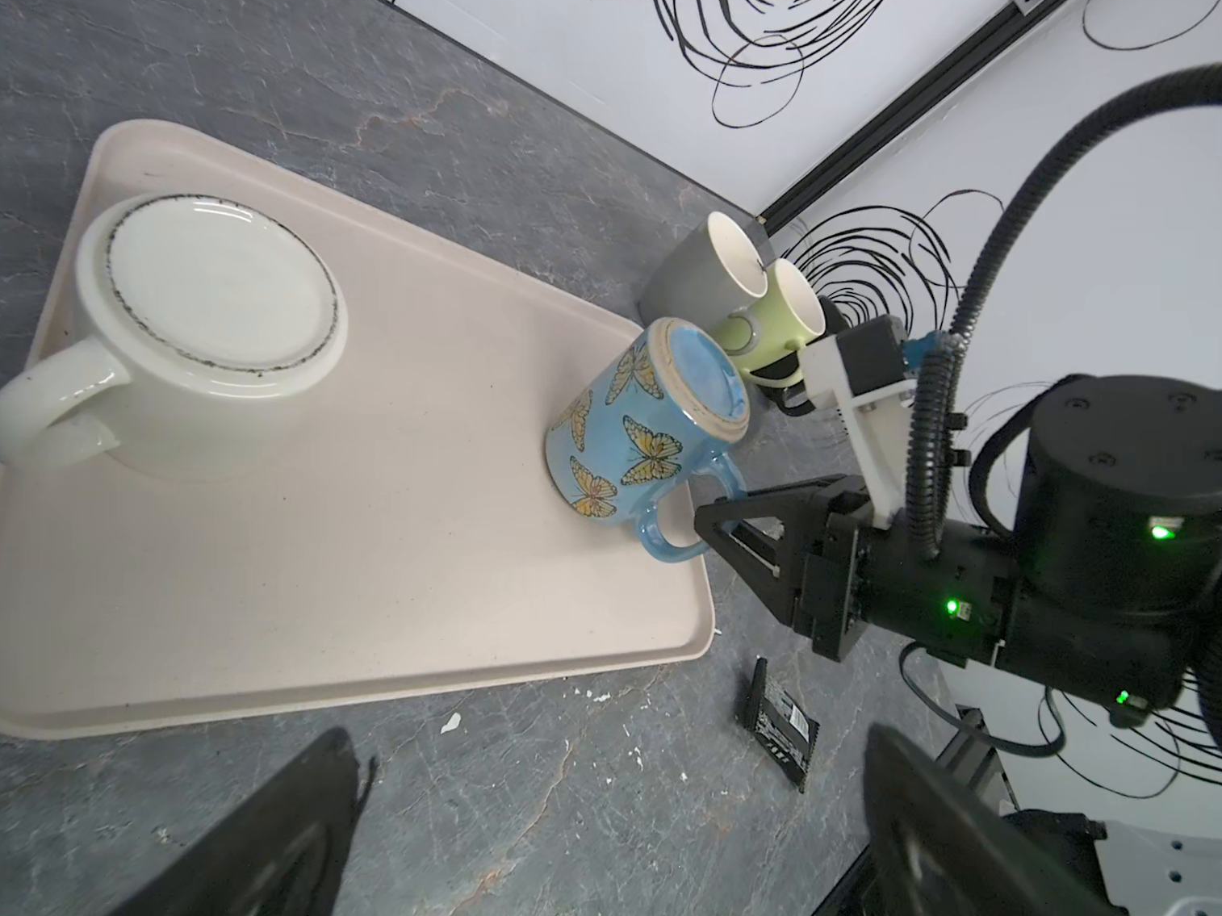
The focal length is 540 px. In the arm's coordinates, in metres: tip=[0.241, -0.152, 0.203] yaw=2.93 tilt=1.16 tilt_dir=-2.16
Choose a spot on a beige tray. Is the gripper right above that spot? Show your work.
Beige tray: pixel (395, 566)
Where the gripper would land: (296, 787)
Error right in the image ≈ 0.021 m
Error up in the image ≈ 0.092 m
Image right, in the arm's axes = (cos(yaw), sin(yaw)) = (cos(2.93), sin(2.93)) = (-0.978, 0.210)
Image up, in the arm's axes = (-sin(yaw), cos(yaw)) = (-0.210, -0.978)
Move = error right × image right + error up × image up = 0.021 × (-0.978, 0.210) + 0.092 × (-0.210, -0.978) = (-0.040, -0.086) m
Target = tip + move = (0.241, -0.152) + (-0.040, -0.086) = (0.201, -0.238) m
Length of the move = √((-0.040)² + (-0.086)²) = 0.095 m
Lined up (within 0.02 m)? 0.095 ≥ 0.02, so no
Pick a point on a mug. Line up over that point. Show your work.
Mug: pixel (648, 428)
Where the gripper would land: (296, 787)
Error right in the image ≈ 0.116 m
Error up in the image ≈ 0.163 m
Image right, in the arm's axes = (cos(yaw), sin(yaw)) = (cos(2.93), sin(2.93)) = (-0.978, 0.210)
Image up, in the arm's axes = (-sin(yaw), cos(yaw)) = (-0.210, -0.978)
Move = error right × image right + error up × image up = 0.116 × (-0.978, 0.210) + 0.163 × (-0.210, -0.978) = (-0.148, -0.135) m
Target = tip + move = (0.241, -0.152) + (-0.148, -0.135) = (0.093, -0.287) m
Length of the move = √((-0.148)² + (-0.135)²) = 0.200 m
Lined up before the move (within 0.02 m)? 0.200 ≥ 0.02, so no
